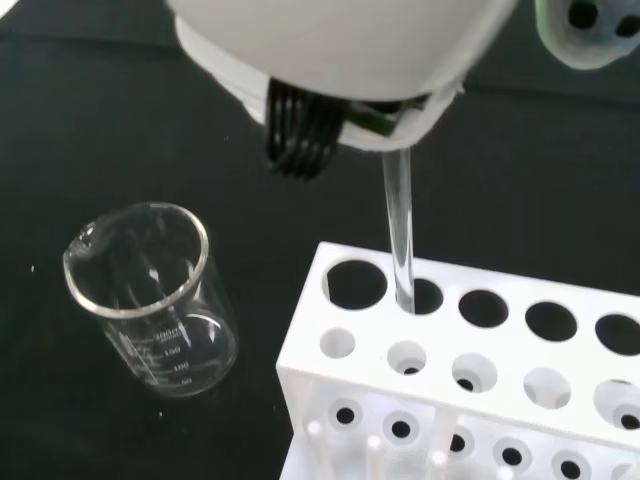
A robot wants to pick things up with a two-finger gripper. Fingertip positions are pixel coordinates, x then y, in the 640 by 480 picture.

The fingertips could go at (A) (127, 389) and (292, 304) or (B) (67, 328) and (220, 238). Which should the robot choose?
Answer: B

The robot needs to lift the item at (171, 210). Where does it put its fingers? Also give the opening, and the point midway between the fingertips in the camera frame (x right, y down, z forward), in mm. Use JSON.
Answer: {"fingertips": [[67, 327], [232, 248]], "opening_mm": 90, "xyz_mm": [-87, 23, 316]}

